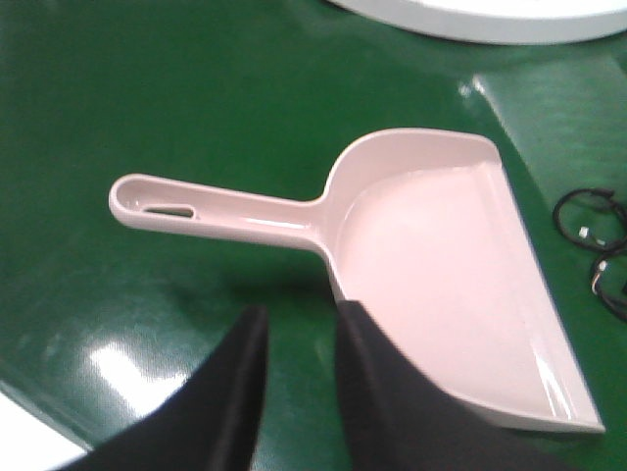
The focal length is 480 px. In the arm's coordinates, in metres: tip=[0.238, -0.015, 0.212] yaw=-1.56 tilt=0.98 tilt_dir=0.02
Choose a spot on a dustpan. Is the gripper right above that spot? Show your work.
Dustpan: at (414, 228)
Where the gripper would land: (295, 459)
Error right in the picture ≈ 0.093 m
Error up in the picture ≈ 0.159 m
Picture right, in the arm's axes = (cos(yaw), sin(yaw)) = (cos(-1.56), sin(-1.56)) = (0.011, -1.000)
Picture up, in the arm's axes = (-sin(yaw), cos(yaw)) = (1.000, 0.011)
Move = error right × picture right + error up × picture up = 0.093 × (0.011, -1.000) + 0.159 × (1.000, 0.011) = (0.160, -0.091) m
Goal = tip + move = (0.238, -0.015) + (0.160, -0.091) = (0.398, -0.106) m
Length of the move = √(0.160² + (-0.091)²) = 0.184 m
Lined up (within 0.02 m)? 0.184 ≥ 0.02, so no
